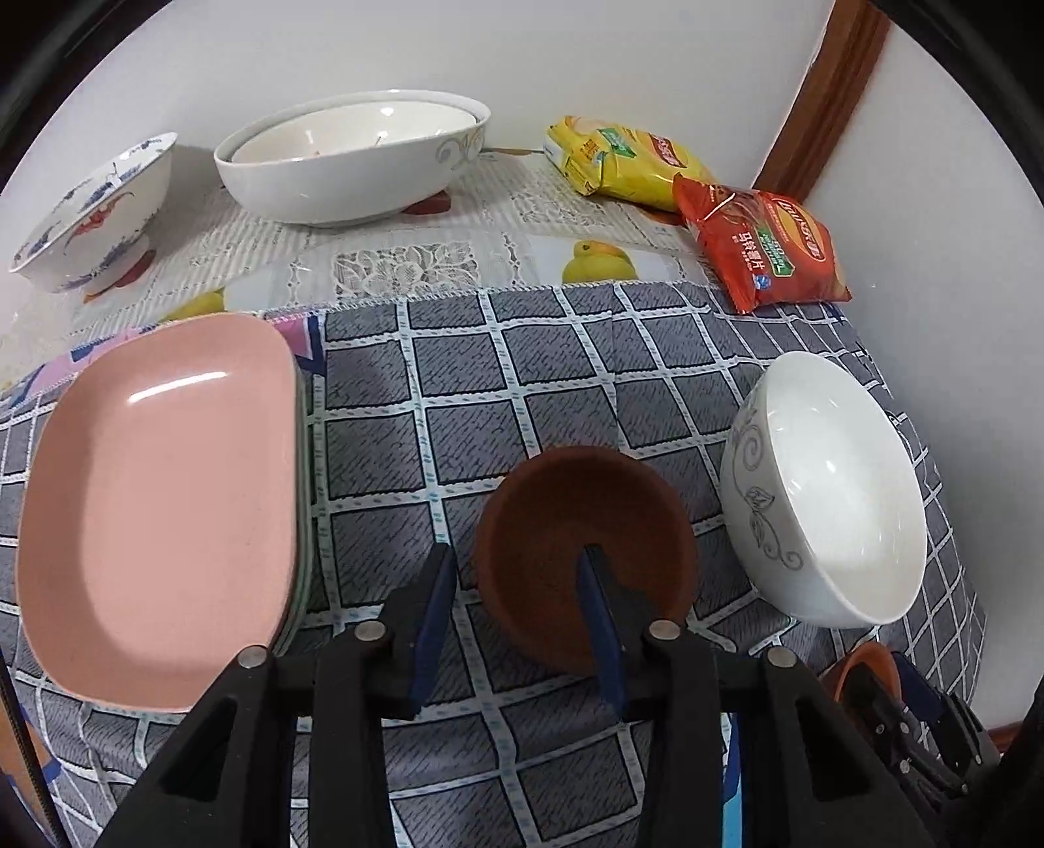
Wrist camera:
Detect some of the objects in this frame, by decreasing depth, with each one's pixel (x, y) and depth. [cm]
1. yellow chip bag: [618, 161], 24.8 cm
2. red chip bag: [763, 247], 21.5 cm
3. white bowl: [821, 499], 15.7 cm
4. white bowl: [357, 158], 15.1 cm
5. brown clay bowl: [532, 533], 12.8 cm

